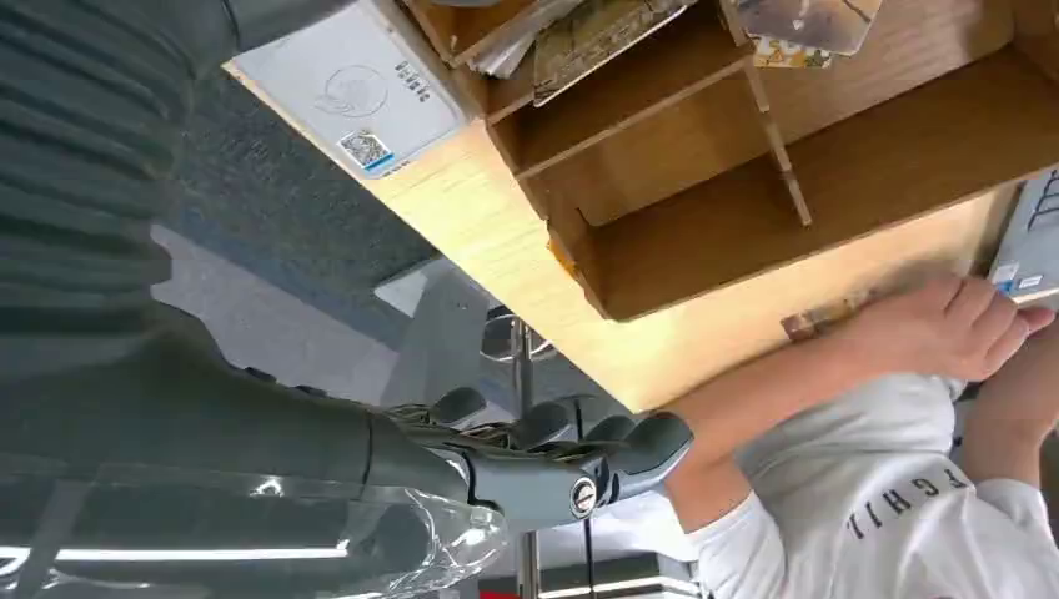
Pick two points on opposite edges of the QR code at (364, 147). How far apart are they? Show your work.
Actual size ≈ 2.3 cm
Endpoints: (351, 134), (381, 164)
Apparent size = sqrt((381 - 351)^2 + (164 - 134)^2) = 42 px
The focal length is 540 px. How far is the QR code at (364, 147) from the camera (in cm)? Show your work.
Depth = focal length * actual size / apparent size = 540 * 2.3 / 42 = 29.6 cm
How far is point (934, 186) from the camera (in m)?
0.21
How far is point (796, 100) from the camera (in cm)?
23.9
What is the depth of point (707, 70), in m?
0.20
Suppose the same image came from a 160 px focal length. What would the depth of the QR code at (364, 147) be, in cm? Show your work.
Depth = focal length * actual size / apparent size = 160 * 2.3 / 42 = 8.8 cm
